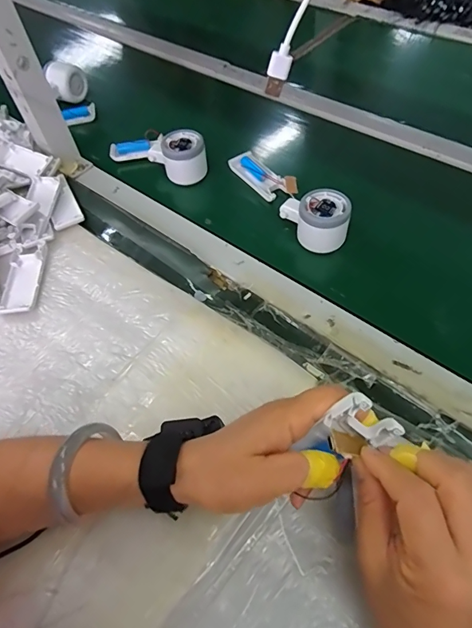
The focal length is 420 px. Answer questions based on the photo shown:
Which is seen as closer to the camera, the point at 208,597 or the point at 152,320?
the point at 208,597

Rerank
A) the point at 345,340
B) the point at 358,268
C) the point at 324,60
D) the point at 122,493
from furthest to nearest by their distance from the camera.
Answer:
the point at 324,60
the point at 358,268
the point at 345,340
the point at 122,493

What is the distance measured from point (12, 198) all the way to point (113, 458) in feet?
1.351

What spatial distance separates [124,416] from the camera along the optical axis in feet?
1.278

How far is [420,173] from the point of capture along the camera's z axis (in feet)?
1.766

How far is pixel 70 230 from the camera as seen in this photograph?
21.12 inches

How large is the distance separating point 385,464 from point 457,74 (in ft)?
2.607

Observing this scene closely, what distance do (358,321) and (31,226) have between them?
1.359 feet

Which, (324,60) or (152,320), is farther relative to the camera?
(324,60)

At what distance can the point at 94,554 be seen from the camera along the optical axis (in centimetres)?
32.6

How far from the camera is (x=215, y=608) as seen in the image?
1.003ft

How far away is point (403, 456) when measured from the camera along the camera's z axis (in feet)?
0.798

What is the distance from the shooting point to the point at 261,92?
2.371ft

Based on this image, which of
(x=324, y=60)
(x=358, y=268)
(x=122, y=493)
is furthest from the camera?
(x=324, y=60)

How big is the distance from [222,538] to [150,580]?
0.062 m

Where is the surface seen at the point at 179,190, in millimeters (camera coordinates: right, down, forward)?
(-83, -180, 609)

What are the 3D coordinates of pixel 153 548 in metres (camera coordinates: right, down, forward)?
(-0.065, 0.185, 0.327)

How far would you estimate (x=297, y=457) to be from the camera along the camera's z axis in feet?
0.804

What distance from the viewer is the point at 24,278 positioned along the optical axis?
0.495 meters

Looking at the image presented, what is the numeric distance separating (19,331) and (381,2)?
93.0cm

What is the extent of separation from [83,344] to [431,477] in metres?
0.345

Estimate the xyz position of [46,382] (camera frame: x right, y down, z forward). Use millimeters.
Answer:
(-191, 69, 419)

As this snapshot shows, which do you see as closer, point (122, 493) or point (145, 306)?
point (122, 493)
